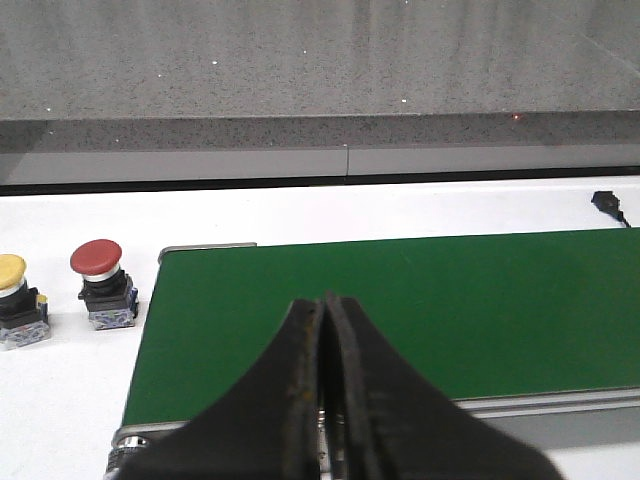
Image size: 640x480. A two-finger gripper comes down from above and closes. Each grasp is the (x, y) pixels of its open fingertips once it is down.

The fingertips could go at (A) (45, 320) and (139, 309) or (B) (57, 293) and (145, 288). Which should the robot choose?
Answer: B

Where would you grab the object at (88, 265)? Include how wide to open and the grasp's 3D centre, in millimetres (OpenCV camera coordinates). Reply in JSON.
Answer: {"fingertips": [[66, 293], [141, 266]], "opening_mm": 60, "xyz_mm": [-181, 52, 413]}

